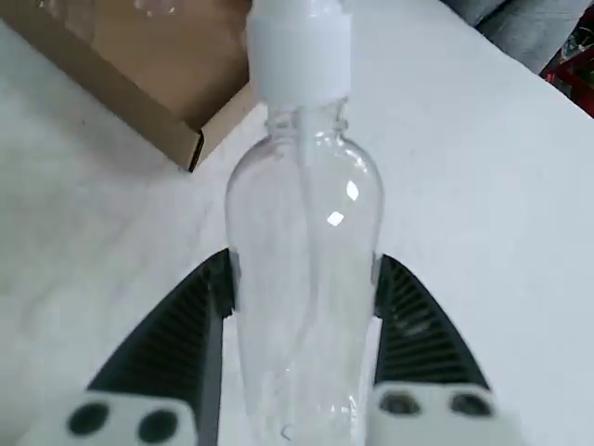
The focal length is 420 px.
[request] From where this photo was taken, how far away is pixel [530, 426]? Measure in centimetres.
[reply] approx. 32.2 centimetres
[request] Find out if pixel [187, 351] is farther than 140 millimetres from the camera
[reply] nope
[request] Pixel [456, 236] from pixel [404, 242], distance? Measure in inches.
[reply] approx. 2.3 inches
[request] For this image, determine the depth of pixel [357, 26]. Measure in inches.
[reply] approx. 16.6 inches
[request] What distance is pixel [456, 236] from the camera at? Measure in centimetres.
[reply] approx. 37.0 centimetres
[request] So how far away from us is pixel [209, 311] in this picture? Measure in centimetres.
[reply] approx. 10.8 centimetres
